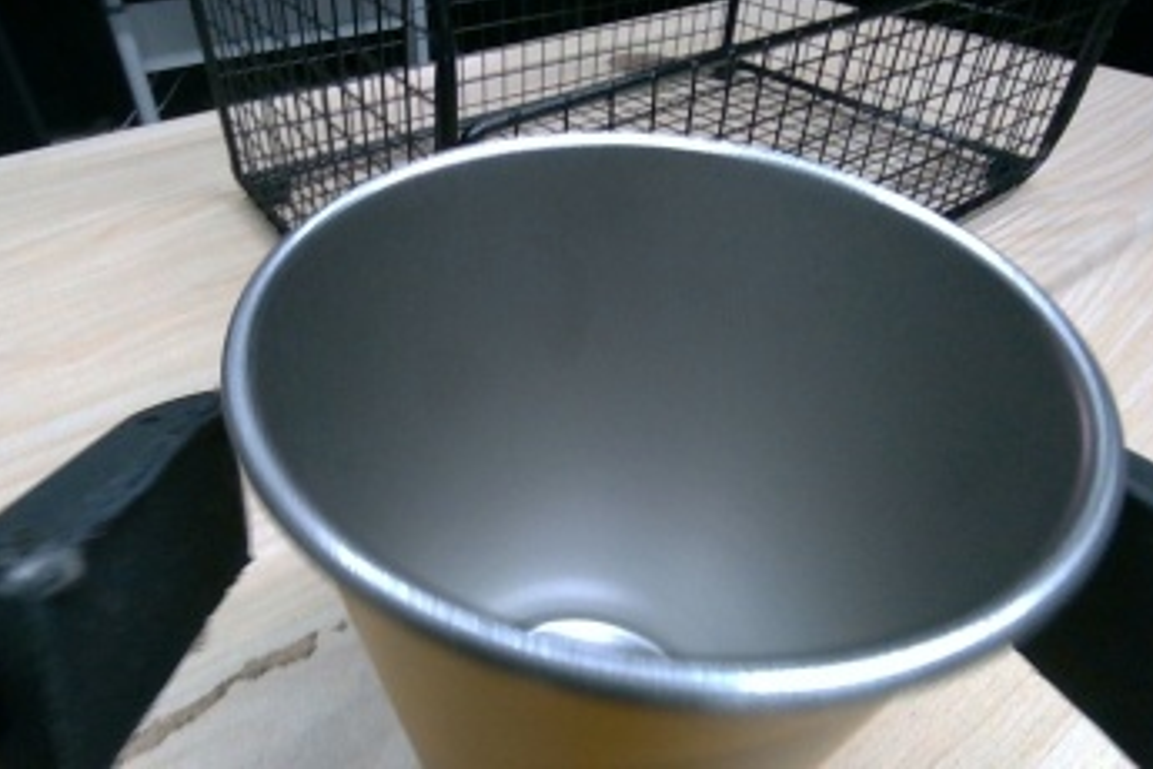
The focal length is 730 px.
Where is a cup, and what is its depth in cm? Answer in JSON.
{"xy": [650, 382], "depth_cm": 12.8}
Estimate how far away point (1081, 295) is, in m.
0.276
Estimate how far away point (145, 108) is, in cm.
174.6
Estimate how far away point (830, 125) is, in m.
0.402
